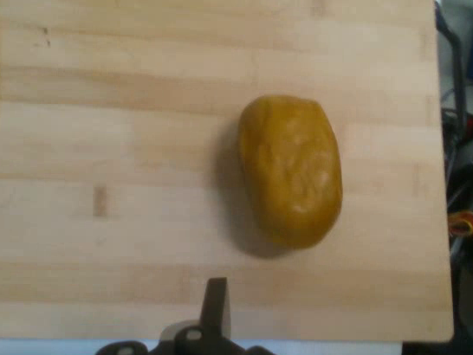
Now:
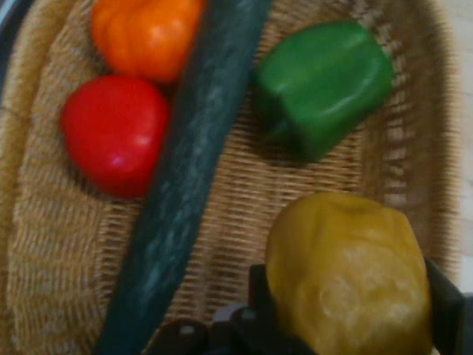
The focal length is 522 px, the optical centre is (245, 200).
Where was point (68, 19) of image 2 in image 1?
out of view
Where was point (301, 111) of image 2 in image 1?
out of view
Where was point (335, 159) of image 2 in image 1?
out of view
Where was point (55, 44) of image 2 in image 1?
out of view
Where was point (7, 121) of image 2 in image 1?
out of view
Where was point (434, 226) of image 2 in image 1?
out of view
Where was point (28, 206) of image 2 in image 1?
out of view
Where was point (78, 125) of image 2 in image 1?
out of view
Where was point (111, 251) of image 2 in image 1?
out of view
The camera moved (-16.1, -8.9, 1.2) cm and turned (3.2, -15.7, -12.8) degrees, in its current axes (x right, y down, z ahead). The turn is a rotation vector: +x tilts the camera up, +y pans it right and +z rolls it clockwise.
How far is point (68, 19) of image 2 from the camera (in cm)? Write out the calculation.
In image 1: out of view, so can't triangulate
Depth by eye ≈ 31.7 cm
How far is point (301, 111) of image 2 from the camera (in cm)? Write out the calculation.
In image 1: out of view, so can't triangulate
Depth by eye ≈ 29.1 cm
